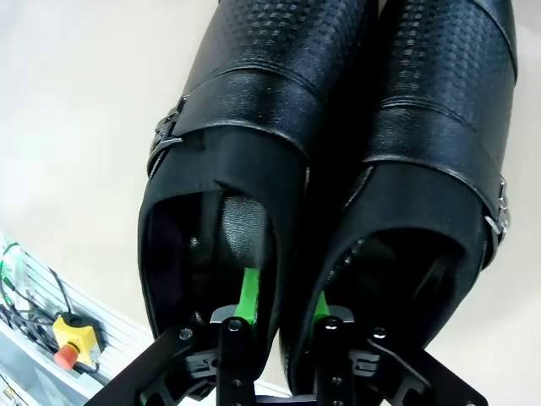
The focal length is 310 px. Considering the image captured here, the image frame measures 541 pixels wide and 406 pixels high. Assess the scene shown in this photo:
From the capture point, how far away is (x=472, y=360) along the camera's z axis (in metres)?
0.187

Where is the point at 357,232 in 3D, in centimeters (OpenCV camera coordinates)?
(2.5, 0.7, 8.5)

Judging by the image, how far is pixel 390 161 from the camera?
0.288 feet

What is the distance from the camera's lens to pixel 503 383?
0.187 meters

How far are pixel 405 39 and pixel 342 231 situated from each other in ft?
0.270

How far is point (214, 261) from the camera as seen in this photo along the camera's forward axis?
0.140 metres

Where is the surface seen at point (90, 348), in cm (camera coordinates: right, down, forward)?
(-32.0, 24.6, 43.4)

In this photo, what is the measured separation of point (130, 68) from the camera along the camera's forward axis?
0.597ft

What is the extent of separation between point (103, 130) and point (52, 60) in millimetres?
95

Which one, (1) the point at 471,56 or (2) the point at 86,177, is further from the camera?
(2) the point at 86,177

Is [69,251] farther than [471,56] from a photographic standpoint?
Yes

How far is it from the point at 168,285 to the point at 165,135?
0.067 meters

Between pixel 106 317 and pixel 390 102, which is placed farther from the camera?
pixel 106 317

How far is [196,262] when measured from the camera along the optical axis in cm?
13.8

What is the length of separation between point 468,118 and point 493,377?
241 mm

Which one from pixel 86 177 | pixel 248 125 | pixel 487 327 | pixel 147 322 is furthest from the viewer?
pixel 147 322

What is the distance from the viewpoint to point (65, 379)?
48.9 cm

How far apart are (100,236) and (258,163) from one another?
0.199 meters

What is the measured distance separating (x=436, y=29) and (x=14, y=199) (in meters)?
0.383

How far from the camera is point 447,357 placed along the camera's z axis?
0.627 feet

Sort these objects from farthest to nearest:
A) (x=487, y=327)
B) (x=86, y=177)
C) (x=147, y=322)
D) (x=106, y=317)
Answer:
(x=106, y=317), (x=147, y=322), (x=86, y=177), (x=487, y=327)

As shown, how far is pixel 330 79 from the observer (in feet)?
0.344

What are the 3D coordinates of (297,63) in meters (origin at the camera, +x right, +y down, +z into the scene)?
(0.009, -0.051, 0.100)
